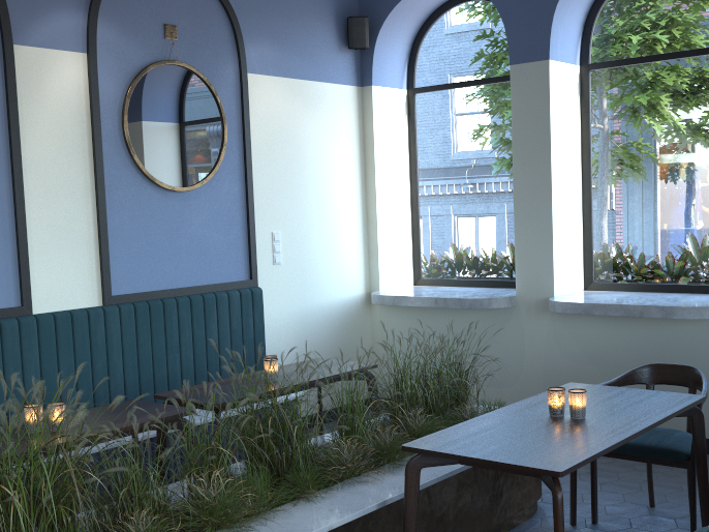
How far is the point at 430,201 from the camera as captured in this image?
25.7 feet

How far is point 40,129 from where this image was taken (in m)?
5.38

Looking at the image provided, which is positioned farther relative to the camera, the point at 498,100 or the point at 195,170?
the point at 498,100

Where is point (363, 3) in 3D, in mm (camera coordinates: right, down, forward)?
(73, -2131, 7508)

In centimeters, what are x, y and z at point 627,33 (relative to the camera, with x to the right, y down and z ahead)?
(197, -167, 659)

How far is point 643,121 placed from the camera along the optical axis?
6562 millimetres

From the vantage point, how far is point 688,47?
6316mm

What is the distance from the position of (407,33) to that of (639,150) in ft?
7.33

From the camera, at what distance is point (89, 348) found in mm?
5540

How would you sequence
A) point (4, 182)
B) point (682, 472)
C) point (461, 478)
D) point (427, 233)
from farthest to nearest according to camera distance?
point (427, 233) > point (682, 472) > point (4, 182) > point (461, 478)

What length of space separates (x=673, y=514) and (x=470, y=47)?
4.15 meters

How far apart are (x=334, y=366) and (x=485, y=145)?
2.80 m

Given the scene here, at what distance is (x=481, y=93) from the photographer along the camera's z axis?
742 centimetres

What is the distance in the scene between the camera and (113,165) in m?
5.75

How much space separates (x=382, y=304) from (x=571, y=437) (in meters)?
3.71

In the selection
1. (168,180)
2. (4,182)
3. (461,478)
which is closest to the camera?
(461,478)

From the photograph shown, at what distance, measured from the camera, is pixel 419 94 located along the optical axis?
782cm

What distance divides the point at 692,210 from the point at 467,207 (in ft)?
6.17

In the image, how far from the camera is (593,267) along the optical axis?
689cm

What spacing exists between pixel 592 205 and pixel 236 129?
8.85 feet

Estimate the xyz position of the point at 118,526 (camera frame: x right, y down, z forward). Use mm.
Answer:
(-828, 912, 3222)

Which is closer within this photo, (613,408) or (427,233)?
(613,408)

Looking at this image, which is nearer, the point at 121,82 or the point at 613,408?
the point at 613,408
